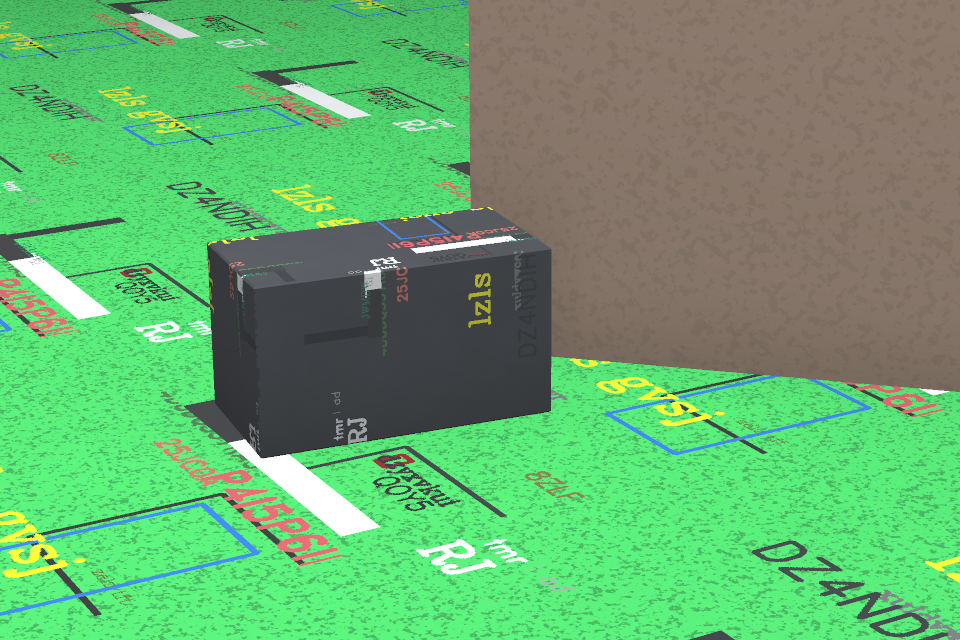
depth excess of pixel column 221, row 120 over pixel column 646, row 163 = 447 millimeters
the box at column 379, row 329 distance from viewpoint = 879 millimeters
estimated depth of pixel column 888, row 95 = 908 millimeters
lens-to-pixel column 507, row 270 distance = 893 millimeters
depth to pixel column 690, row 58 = 925 millimeters
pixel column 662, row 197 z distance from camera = 947 millimeters
